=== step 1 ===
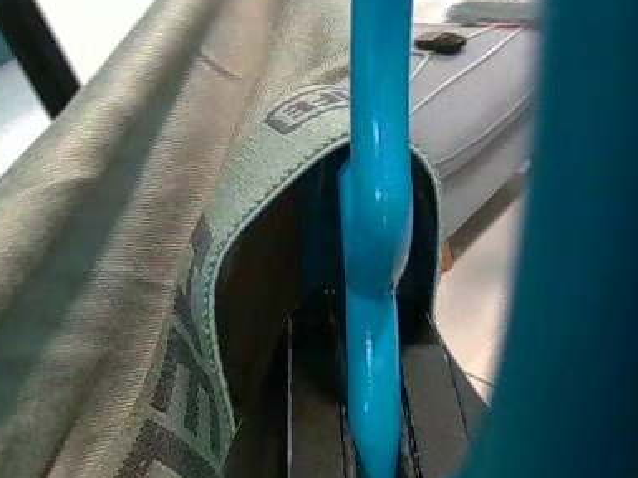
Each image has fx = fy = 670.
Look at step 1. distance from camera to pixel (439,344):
8.5 cm
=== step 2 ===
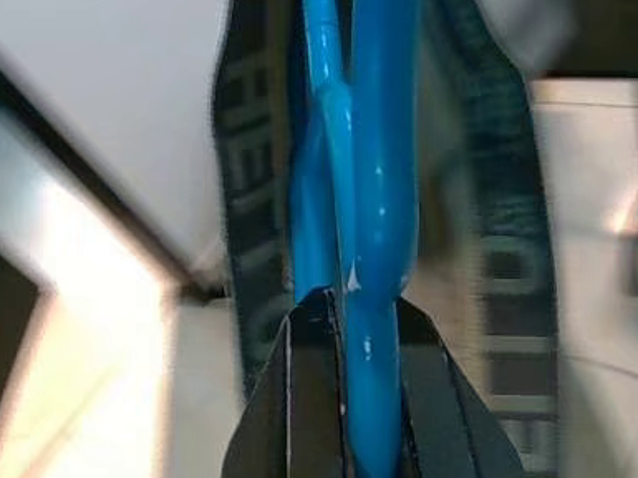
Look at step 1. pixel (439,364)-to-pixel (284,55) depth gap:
4.5 cm
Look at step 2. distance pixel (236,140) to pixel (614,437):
90.6 cm
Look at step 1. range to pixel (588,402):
7.1 cm
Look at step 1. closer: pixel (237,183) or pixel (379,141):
pixel (379,141)
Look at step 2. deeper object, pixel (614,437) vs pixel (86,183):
pixel (86,183)
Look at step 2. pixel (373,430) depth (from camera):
7.3 cm
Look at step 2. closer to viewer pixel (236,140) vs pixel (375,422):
pixel (375,422)
